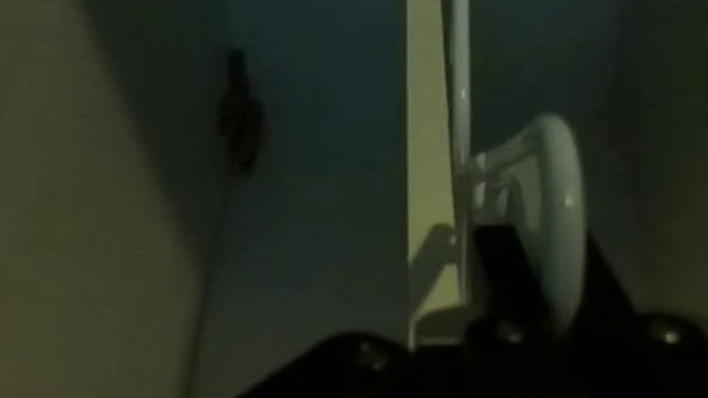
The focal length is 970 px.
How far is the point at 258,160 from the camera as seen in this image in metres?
0.927

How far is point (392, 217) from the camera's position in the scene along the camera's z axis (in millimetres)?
869

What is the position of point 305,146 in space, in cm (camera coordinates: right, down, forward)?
(-4.8, -5.2, 94.2)

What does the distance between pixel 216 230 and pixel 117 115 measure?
282mm

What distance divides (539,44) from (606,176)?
13.6cm

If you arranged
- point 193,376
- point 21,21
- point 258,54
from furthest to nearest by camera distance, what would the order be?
point 258,54, point 193,376, point 21,21

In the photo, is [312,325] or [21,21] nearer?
[21,21]

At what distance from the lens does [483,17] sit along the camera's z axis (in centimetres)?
86.8

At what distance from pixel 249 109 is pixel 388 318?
0.253 meters

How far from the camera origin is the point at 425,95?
0.313 meters

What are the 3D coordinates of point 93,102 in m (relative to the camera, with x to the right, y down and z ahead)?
(-0.143, -0.053, 0.531)

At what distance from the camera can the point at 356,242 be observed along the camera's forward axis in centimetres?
84.9

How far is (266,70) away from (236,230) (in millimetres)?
162

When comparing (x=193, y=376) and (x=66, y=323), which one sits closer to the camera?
(x=66, y=323)

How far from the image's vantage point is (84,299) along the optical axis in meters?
0.515

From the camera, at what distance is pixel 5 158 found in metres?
0.421

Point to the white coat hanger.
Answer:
(560, 208)

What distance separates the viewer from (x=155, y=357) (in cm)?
64.5
